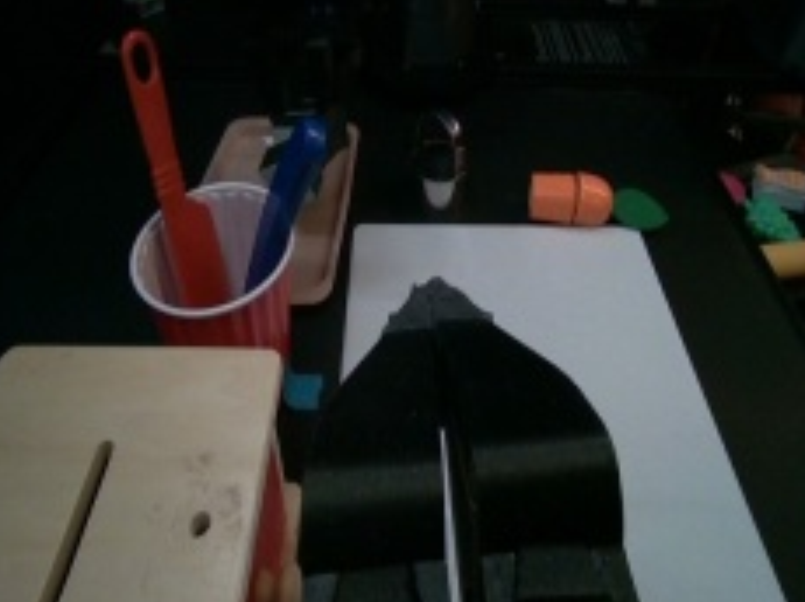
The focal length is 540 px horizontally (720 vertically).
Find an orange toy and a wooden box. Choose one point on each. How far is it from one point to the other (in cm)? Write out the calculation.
Orange toy: at (572, 197), depth ≈ 41.7 cm
Wooden box: at (113, 491), depth ≈ 20.1 cm
Difference across the image ≈ 25.0 cm
Depth difference = 41.7 - 20.1 = 21.6 cm
Straight-line distance = sqrt(difference across the image^2 + depth difference^2) = sqrt(25.0^2 + 21.6^2) = 33.0 cm
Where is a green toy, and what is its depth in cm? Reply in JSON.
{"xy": [635, 211], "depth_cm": 44.0}
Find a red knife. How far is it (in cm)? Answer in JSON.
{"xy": [145, 106], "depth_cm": 28.4}
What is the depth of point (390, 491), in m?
0.078
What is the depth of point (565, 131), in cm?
52.1
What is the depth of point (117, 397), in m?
0.227
